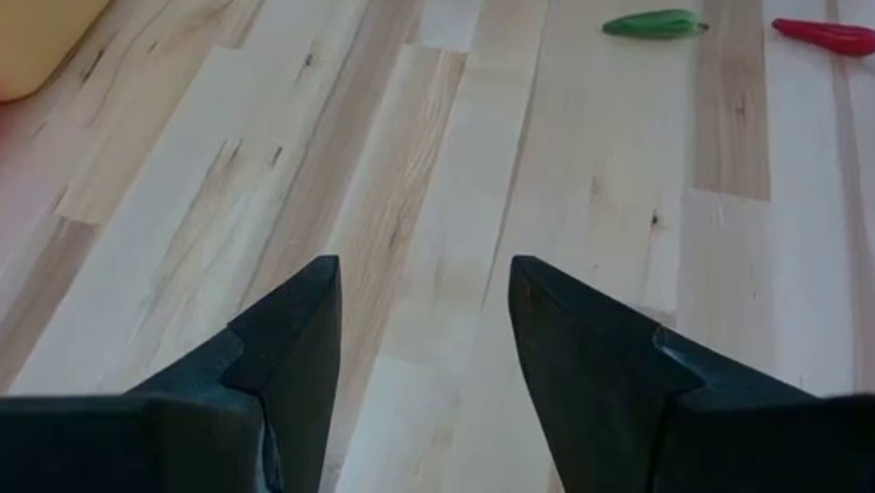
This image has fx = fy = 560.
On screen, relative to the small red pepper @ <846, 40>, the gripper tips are lower.
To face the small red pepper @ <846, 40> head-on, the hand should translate 11 inches right and 1 inch up.
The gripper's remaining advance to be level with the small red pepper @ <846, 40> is 10 inches.
